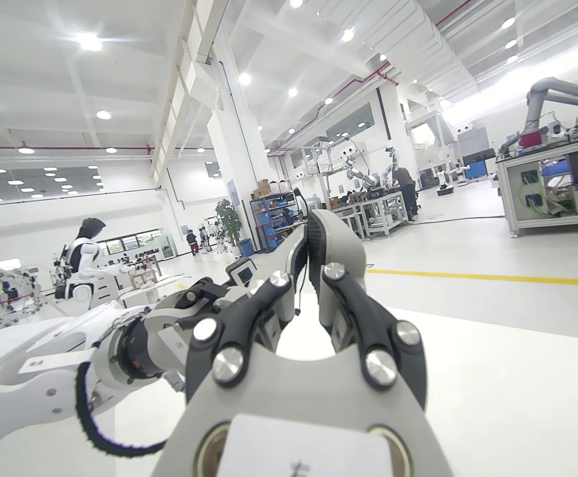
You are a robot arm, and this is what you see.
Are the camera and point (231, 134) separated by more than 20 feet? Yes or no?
No
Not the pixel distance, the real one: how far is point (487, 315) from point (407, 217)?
Roughly 11.0 feet in a straight line.
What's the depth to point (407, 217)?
I'd estimate 14.7 feet.
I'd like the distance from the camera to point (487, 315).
Around 4.5 feet.
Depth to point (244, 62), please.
The camera is 15.5 feet from point (244, 62).
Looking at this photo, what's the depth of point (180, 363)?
About 0.7 feet from the camera.
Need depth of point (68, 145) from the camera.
Somewhere near 18.9 feet.
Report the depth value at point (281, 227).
I'd estimate 16.0 feet.
